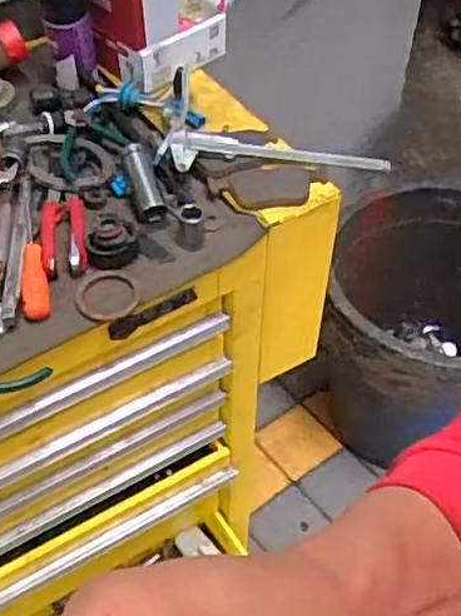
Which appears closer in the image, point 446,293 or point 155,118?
point 155,118

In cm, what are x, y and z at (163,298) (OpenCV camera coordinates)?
(-6.8, -0.8, 71.6)

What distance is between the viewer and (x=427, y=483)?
36.1 centimetres

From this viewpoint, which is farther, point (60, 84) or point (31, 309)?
point (60, 84)

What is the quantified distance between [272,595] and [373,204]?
4.582 feet

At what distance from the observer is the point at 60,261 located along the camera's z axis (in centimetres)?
75.1

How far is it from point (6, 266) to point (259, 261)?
0.845 feet

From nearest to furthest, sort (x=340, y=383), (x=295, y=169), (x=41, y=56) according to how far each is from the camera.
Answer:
(x=295, y=169) → (x=41, y=56) → (x=340, y=383)

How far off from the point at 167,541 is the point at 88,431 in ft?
1.700

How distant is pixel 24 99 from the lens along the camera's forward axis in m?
0.915

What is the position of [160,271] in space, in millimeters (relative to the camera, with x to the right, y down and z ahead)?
(-71, -35, 723)

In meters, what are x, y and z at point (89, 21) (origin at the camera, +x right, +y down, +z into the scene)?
(-0.168, -0.333, 0.866)

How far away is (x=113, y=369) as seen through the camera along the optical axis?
772mm

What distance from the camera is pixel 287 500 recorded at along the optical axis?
167.4cm

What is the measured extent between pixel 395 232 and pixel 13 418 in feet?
3.580

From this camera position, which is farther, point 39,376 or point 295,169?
point 295,169

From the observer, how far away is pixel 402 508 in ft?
1.030

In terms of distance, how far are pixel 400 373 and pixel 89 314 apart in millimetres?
842

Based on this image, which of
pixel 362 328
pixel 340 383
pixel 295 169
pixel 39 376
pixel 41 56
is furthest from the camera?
pixel 340 383

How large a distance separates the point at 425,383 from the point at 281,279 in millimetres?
646

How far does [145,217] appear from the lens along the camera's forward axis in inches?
29.97

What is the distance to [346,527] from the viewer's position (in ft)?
0.921

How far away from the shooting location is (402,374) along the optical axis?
4.529 feet
